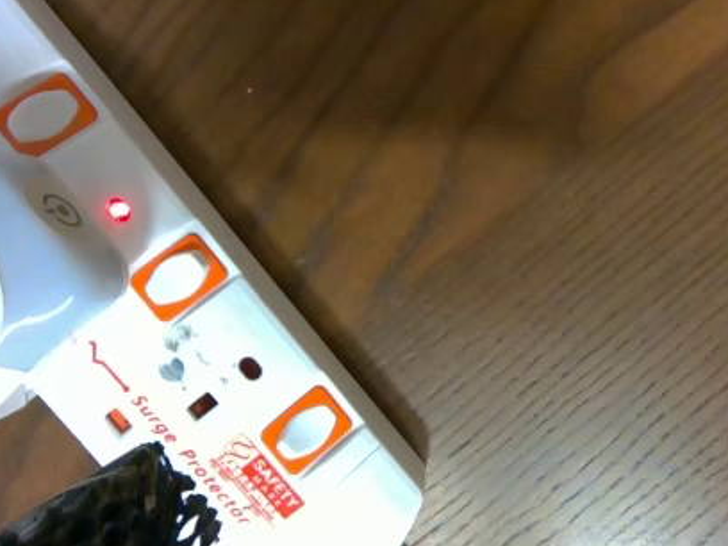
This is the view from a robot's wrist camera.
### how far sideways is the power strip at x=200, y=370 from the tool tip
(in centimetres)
Left: 6.5 centimetres.

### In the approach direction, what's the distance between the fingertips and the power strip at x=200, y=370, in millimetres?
Roughly 58 millimetres.

